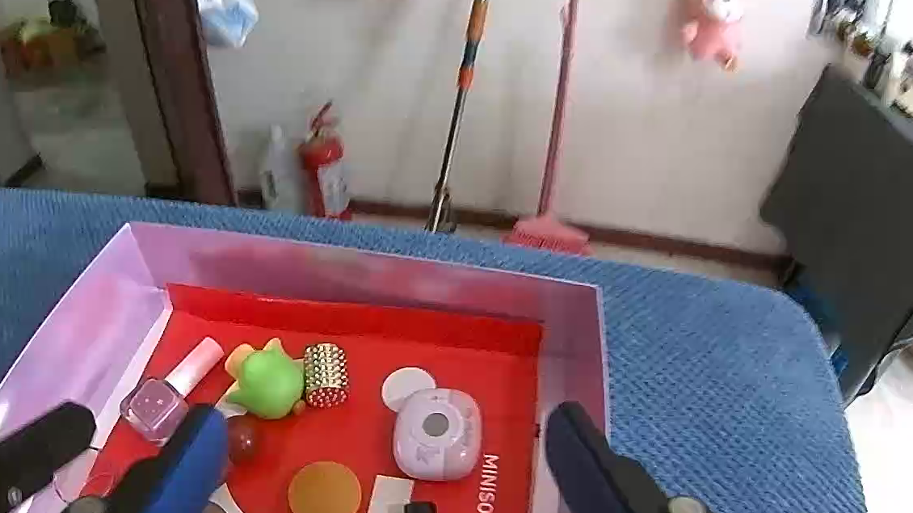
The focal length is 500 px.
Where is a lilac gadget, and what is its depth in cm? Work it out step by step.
Location: (439, 422)
Endpoints: (393, 434), (481, 434)
Apparent size = 481 − 393 = 88 px
Actual size ≈ 4.6 cm
Distance = focal length × actual size ÷ apparent size = 500 × 4.6 ÷ 88 = 26.1 cm
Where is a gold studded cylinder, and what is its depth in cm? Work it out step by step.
Location: (326, 360)
Endpoints: (325, 342), (327, 407)
Apparent size = √((327 − 325)² + (407 − 342)²) = 65 px
Actual size ≈ 3.8 cm
Distance = focal length × actual size ÷ apparent size = 500 × 3.8 ÷ 65 = 29.2 cm
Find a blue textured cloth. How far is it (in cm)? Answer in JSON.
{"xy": [721, 386], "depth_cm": 28.1}
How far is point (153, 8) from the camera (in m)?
0.560
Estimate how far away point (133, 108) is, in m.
1.432
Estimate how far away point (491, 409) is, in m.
0.278
